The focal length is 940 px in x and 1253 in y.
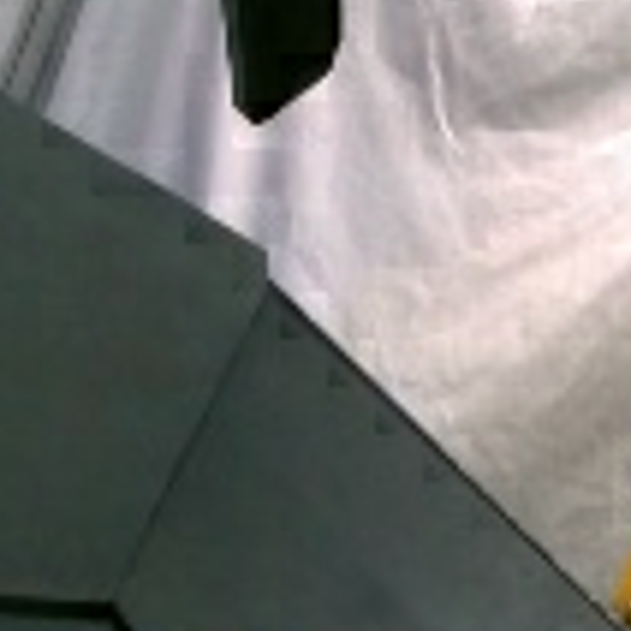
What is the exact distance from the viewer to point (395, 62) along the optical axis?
0.82 meters

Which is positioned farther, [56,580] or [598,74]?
[598,74]

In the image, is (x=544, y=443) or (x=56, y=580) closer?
(x=56, y=580)

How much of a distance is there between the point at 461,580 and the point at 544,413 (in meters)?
0.16

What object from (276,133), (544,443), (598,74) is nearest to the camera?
(544,443)

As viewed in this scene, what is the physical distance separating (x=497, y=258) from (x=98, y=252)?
301 mm

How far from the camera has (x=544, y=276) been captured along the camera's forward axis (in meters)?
0.67

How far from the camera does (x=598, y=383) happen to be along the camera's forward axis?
0.62 meters

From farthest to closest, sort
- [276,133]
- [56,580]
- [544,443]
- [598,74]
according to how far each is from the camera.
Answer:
[276,133]
[598,74]
[544,443]
[56,580]

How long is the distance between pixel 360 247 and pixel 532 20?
0.643ft

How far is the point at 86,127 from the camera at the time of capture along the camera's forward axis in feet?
3.32

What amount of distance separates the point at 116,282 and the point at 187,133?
379mm

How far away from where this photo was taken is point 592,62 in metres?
0.71

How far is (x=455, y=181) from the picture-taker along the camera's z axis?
0.76 metres

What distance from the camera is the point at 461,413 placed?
0.68 m

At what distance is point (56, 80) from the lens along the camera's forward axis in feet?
3.43

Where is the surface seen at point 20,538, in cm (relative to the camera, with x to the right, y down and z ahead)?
(-15.1, 8.7, 49.0)

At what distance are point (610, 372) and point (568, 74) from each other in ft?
0.64

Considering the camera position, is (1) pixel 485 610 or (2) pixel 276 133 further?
(2) pixel 276 133

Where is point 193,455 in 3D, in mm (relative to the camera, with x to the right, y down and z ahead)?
(-75, 67, 591)

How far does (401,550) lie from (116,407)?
0.583ft

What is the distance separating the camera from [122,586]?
1.760 ft

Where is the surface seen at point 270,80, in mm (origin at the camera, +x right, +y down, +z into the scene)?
(-9, -38, 208)
